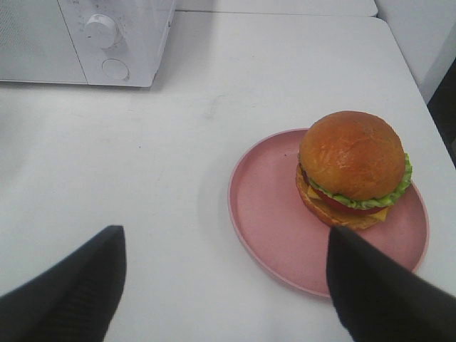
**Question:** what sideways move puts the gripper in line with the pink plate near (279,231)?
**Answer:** right 60 millimetres

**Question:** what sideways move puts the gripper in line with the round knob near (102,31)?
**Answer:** left 144 millimetres

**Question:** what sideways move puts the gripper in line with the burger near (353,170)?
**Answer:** right 122 millimetres

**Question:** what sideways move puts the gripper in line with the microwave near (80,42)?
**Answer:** left 183 millimetres

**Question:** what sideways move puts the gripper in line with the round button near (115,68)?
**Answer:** left 147 millimetres

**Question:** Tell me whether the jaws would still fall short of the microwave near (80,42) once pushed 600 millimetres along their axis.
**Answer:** nope

